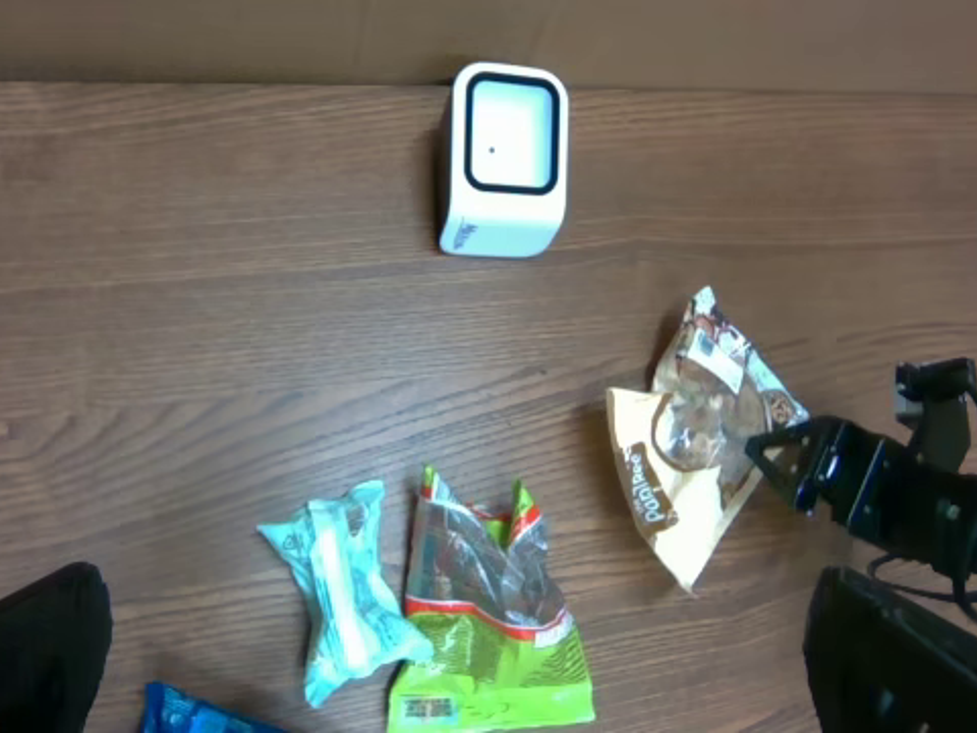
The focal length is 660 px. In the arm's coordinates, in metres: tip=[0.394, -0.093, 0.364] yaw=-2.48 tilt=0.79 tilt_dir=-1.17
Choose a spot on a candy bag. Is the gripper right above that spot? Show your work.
Candy bag: pixel (367, 638)
Where the gripper would land: (304, 575)
Offset right in the image ≈ 0.039 m
Offset up in the image ≈ -0.037 m
Image right, in the arm's axes = (cos(yaw), sin(yaw)) = (cos(-2.48), sin(-2.48)) = (-0.789, -0.614)
Image up, in the arm's axes = (-sin(yaw), cos(yaw)) = (0.614, -0.789)
Move = offset right · image right + offset up · image up = 0.039 · (-0.789, -0.614) + (-0.037) · (0.614, -0.789) = (-0.053, 0.005) m
New position = tip + move = (0.394, -0.093) + (-0.053, 0.005) = (0.341, -0.088) m
Length of the move = √((-0.053)² + 0.005²) = 0.053 m
Lined up (within 0.02 m)? 0.053 ≥ 0.02, so no
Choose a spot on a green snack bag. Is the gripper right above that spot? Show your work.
Green snack bag: pixel (501, 679)
Where the gripper would land: (304, 575)
Offset right in the image ≈ 0.129 m
Offset up in the image ≈ -0.064 m
Image right, in the arm's axes = (cos(yaw), sin(yaw)) = (cos(-2.48), sin(-2.48)) = (-0.789, -0.614)
Image up, in the arm's axes = (-sin(yaw), cos(yaw)) = (0.614, -0.789)
Move = offset right · image right + offset up · image up = 0.129 · (-0.789, -0.614) + (-0.064) · (0.614, -0.789) = (-0.141, -0.029) m
New position = tip + move = (0.394, -0.093) + (-0.141, -0.029) = (0.253, -0.122) m
Length of the move = √((-0.141)² + (-0.029)²) = 0.144 m
Lined up (within 0.02 m)? 0.144 ≥ 0.02, so no
